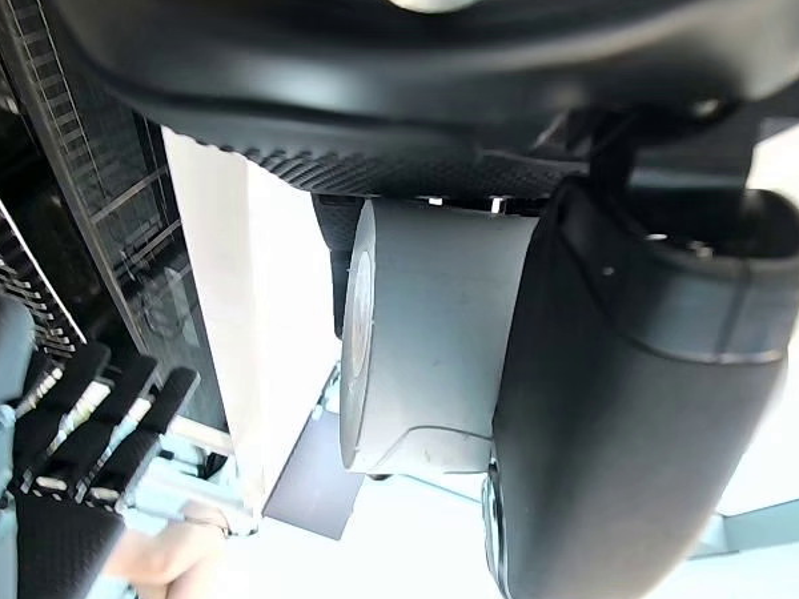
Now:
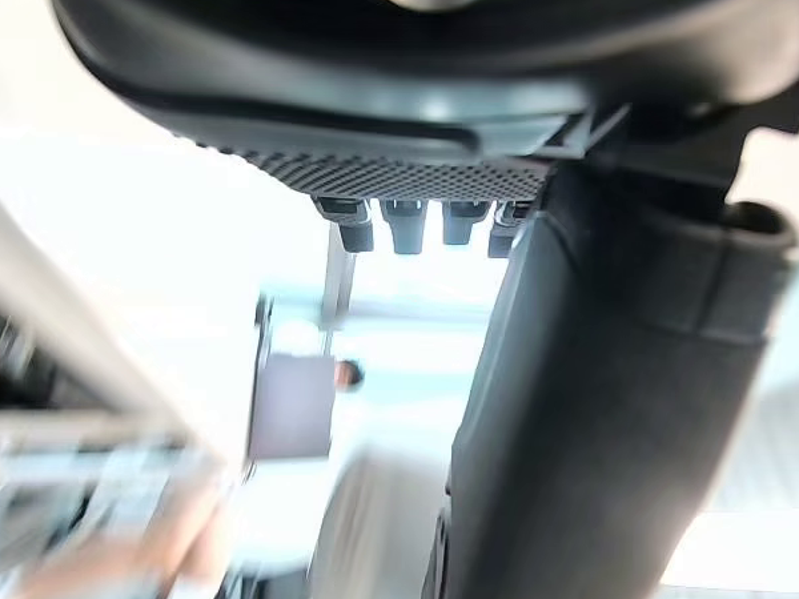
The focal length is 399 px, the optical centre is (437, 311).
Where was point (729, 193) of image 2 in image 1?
on the gripper
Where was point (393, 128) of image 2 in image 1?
on the gripper
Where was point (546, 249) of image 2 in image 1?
on the gripper
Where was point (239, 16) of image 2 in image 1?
on the gripper
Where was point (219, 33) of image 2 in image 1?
on the gripper
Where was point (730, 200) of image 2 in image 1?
on the gripper
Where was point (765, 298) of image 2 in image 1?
on the gripper
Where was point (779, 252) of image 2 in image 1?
on the gripper
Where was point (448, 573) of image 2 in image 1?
on the gripper
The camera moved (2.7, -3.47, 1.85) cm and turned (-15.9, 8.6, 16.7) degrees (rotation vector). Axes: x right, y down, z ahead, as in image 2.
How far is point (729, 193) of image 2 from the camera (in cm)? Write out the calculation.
Same point in image 1: it moves with the camera, so can't triangulate
Estimated depth ≈ 4.8 cm
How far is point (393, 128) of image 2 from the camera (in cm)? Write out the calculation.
Same point in image 1: it moves with the camera, so can't triangulate
Estimated depth ≈ 5.1 cm
